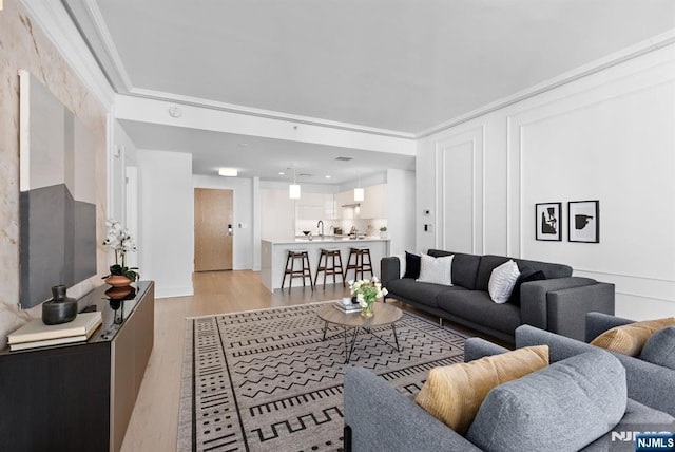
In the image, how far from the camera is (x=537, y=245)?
3908 millimetres

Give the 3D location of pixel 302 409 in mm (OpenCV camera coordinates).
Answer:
(-232, 1200, 2092)

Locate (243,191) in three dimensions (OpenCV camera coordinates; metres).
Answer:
(-2.50, -0.91, 8.45)

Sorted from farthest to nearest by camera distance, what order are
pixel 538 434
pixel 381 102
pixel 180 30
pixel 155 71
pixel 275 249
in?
pixel 275 249, pixel 381 102, pixel 155 71, pixel 180 30, pixel 538 434

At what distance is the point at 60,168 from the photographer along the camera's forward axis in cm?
205

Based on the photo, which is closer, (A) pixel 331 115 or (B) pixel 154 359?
(B) pixel 154 359

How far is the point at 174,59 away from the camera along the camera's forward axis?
3096 millimetres

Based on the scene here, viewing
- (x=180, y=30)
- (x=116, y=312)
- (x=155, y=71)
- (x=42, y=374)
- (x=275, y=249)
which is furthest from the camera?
(x=275, y=249)

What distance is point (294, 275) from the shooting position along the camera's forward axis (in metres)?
6.05

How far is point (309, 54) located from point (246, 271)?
613 centimetres

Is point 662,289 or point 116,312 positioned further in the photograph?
point 662,289

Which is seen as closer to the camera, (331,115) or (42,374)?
(42,374)

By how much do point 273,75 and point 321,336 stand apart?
2.85m

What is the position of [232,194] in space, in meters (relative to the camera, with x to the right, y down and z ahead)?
(-2.75, -0.82, 8.36)

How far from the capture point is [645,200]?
298 centimetres

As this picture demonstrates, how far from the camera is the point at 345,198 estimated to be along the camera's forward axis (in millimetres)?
9078

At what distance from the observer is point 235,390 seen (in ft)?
7.67

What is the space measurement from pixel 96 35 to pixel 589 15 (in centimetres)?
393

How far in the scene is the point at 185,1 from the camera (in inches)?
90.7

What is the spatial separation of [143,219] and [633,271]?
6334mm

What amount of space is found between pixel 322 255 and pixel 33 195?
4.78 metres

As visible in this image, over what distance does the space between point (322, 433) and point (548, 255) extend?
11.0 feet

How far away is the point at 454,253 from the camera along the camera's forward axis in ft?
14.6
